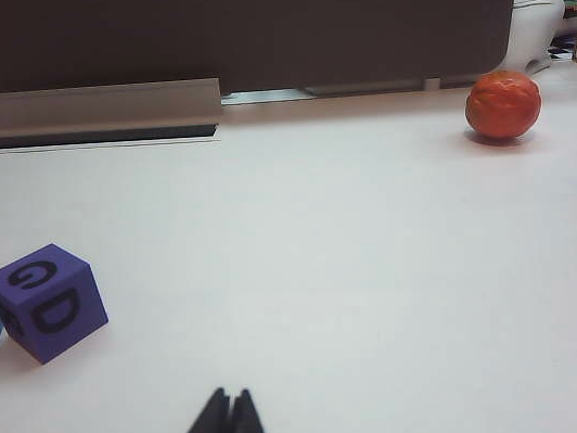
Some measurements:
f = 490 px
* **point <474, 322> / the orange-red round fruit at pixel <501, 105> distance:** 30.6 centimeters
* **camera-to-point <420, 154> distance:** 56.8 centimeters
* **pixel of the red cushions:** Not in the image
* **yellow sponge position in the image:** Not visible
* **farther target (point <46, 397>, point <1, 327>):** Point <1, 327>
